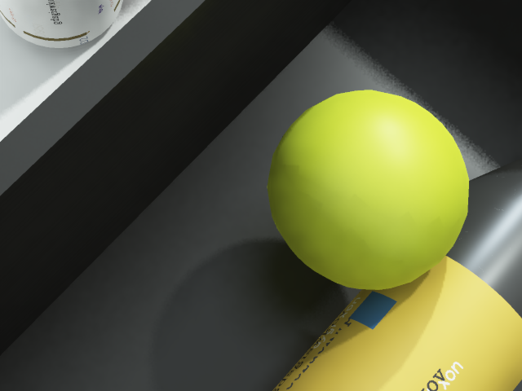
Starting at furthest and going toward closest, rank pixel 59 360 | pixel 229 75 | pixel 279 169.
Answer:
1. pixel 59 360
2. pixel 229 75
3. pixel 279 169

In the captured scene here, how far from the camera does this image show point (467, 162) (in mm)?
498

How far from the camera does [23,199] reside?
1.058ft

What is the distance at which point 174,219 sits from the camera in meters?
0.477

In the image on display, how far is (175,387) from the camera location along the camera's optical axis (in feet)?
1.493

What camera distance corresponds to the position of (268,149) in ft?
1.610

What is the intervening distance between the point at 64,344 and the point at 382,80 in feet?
0.667

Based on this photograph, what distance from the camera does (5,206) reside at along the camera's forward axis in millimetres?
313

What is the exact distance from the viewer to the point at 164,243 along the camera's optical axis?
0.473 m

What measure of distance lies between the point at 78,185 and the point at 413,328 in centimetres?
14.3

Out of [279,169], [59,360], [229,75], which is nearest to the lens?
[279,169]

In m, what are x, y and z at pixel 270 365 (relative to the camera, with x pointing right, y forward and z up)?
(0.004, 0.462, -0.078)

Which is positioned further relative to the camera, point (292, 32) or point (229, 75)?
point (292, 32)

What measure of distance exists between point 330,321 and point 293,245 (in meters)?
0.088

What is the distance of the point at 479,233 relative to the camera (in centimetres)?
41.3

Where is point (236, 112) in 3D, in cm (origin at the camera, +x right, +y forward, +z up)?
(-1.2, 48.6, 4.0)

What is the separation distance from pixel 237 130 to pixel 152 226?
6.4 cm

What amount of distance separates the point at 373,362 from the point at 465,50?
195mm

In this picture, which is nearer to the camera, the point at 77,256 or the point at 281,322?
the point at 77,256

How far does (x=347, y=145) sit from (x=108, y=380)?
0.551ft

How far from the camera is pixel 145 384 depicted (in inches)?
17.89

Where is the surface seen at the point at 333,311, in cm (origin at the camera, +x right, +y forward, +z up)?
(3.4, 47.1, -5.5)

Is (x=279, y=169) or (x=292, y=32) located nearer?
(x=279, y=169)
